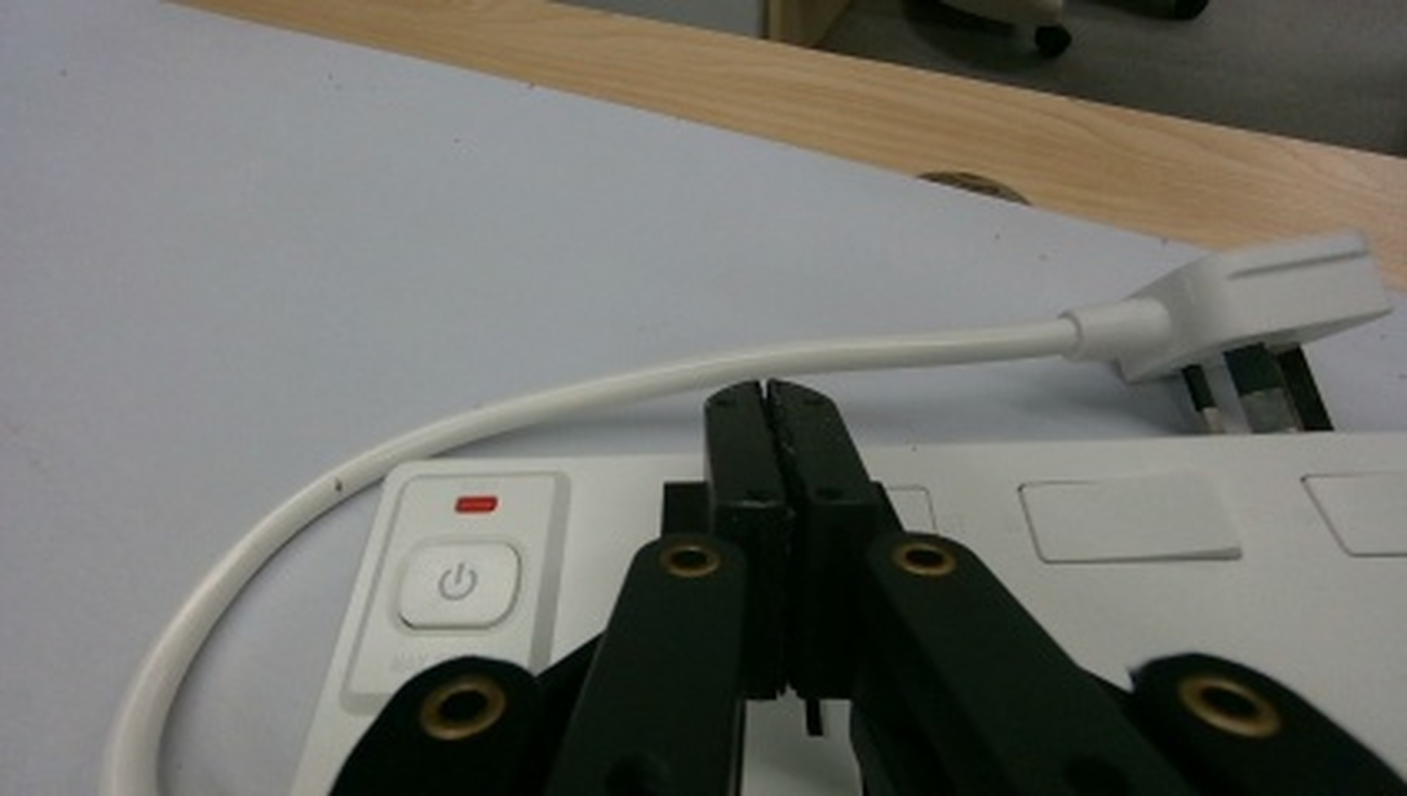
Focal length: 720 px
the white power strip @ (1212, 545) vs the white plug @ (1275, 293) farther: The white plug
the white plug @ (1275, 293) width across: 16 millimeters
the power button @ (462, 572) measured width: 17 millimeters
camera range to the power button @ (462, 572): 110 millimeters
